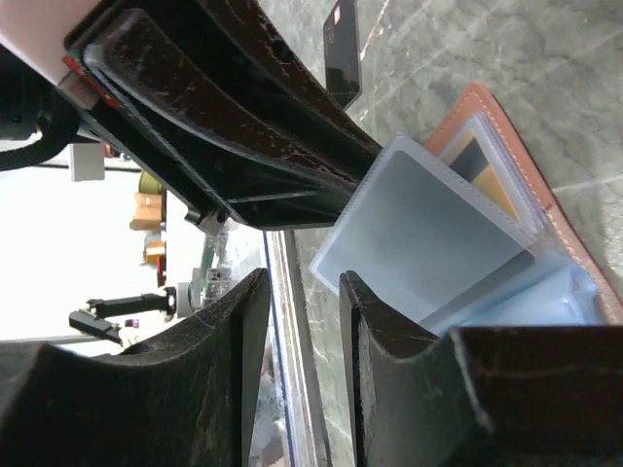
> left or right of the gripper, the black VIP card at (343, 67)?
right
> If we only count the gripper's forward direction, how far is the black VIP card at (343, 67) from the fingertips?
approximately 17.5 cm
